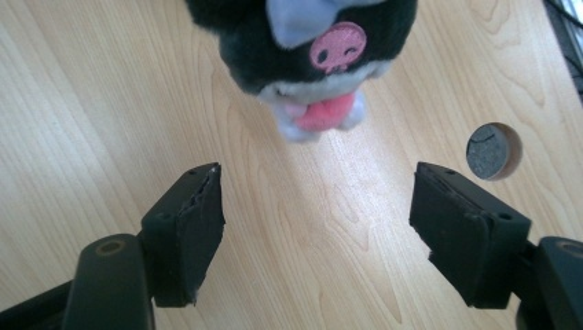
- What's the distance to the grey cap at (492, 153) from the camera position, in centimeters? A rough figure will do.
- 26cm
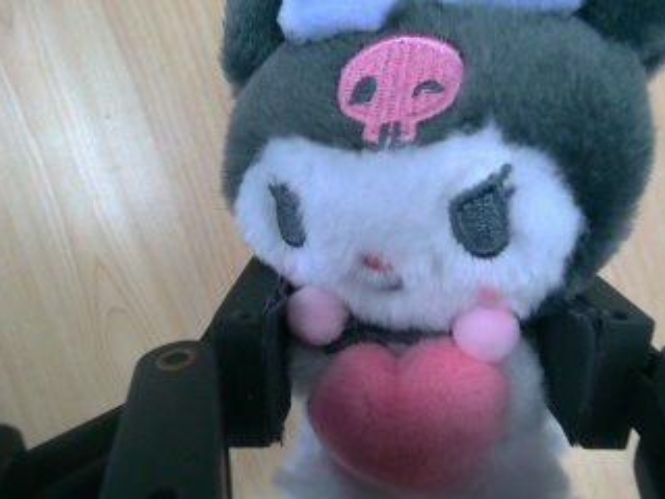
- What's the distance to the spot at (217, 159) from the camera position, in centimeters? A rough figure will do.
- 27cm
